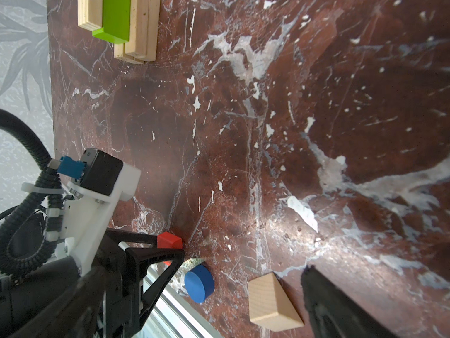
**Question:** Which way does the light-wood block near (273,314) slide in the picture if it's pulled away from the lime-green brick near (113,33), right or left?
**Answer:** right

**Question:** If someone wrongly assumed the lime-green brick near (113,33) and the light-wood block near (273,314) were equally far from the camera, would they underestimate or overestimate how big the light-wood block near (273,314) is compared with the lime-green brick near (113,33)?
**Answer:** overestimate

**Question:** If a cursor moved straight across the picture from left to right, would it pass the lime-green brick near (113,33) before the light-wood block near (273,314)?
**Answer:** yes

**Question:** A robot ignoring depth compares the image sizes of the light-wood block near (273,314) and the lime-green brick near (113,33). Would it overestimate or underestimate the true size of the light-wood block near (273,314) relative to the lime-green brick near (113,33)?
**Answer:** overestimate

